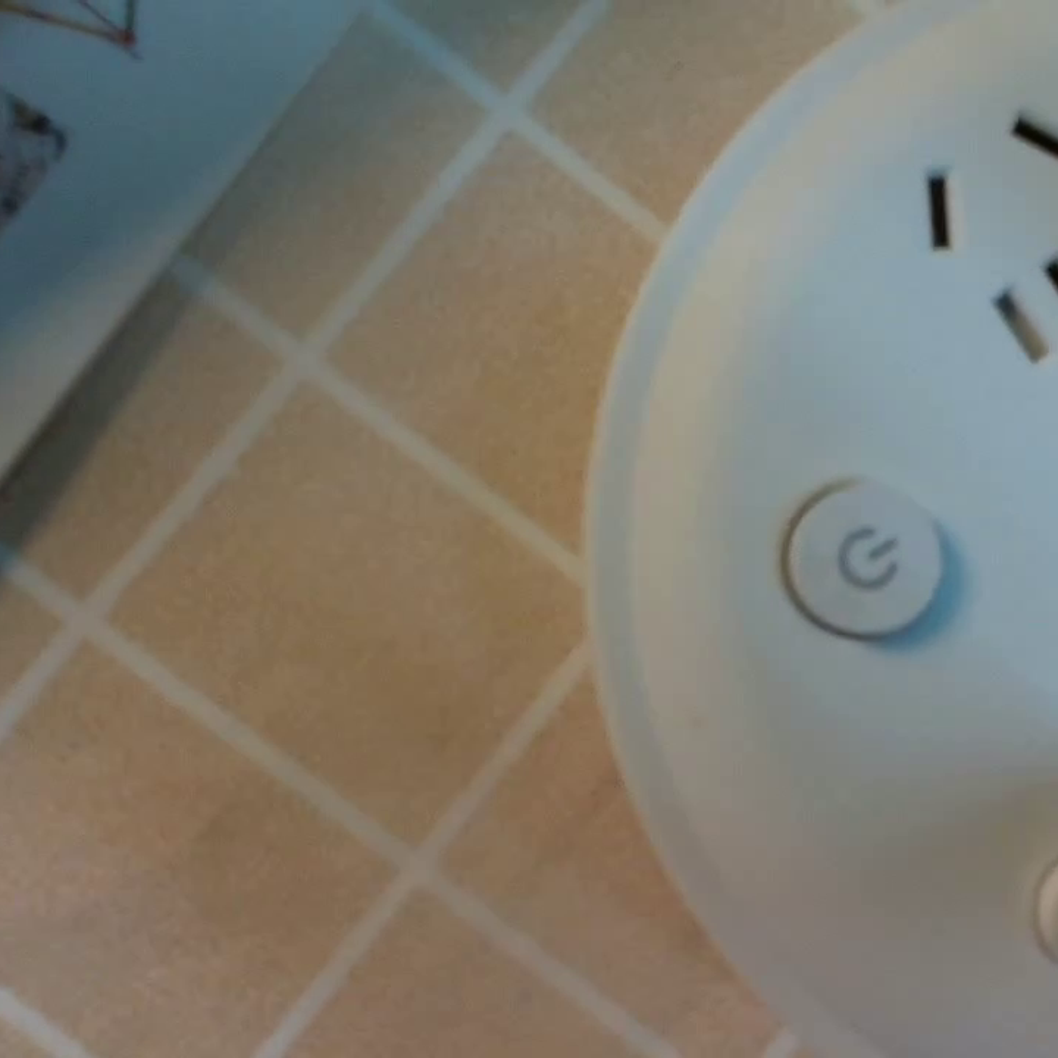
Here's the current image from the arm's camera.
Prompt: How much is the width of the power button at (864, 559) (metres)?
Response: roughly 0.015 metres

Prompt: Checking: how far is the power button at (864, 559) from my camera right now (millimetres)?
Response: roughly 128 millimetres

